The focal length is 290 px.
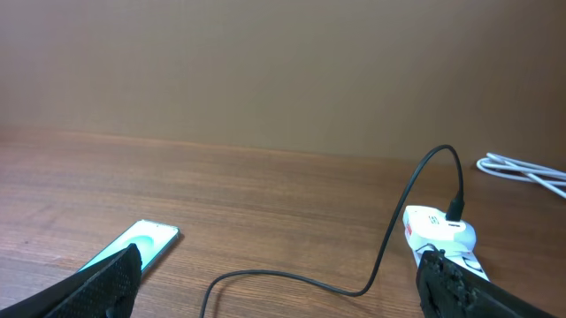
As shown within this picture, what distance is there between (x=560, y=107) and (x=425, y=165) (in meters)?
0.255

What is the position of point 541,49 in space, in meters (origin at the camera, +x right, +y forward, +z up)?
(0.461, 0.502, 0.191)

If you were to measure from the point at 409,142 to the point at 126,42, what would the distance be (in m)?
0.638

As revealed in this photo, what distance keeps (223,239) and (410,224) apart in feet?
0.771

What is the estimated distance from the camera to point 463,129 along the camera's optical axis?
57.8cm

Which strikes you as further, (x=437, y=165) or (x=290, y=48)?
(x=437, y=165)

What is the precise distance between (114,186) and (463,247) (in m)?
0.518

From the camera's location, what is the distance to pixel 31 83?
2.236 feet

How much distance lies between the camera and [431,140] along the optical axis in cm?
59.8

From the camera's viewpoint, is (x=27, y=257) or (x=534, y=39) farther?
(x=534, y=39)

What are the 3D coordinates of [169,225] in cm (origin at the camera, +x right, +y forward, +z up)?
(-14.9, 38.4, -9.1)

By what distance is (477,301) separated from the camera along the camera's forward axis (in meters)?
0.067

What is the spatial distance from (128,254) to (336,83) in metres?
0.546

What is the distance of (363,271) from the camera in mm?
333

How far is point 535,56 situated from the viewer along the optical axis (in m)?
0.506

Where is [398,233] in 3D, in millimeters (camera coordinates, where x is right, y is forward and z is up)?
(165, 398, -105)

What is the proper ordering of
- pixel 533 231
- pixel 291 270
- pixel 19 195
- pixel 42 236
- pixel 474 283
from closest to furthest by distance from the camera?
1. pixel 474 283
2. pixel 291 270
3. pixel 42 236
4. pixel 533 231
5. pixel 19 195

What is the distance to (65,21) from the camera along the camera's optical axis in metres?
0.607

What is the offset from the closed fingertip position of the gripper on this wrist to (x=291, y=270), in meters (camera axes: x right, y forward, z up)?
(0.013, 0.237, -0.096)

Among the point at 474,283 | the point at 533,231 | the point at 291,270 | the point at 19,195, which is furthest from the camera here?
the point at 19,195

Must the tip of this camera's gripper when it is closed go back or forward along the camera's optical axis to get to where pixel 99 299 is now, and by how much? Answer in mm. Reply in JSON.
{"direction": "back", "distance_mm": 21}

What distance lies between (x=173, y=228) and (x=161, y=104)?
37.2cm

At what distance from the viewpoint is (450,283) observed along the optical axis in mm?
77

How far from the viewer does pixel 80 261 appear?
335mm

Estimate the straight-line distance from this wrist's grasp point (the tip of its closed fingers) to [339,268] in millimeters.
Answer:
269

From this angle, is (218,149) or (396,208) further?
(218,149)

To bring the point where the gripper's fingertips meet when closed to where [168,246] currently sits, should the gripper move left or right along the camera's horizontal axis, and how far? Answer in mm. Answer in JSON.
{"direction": "left", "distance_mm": 140}
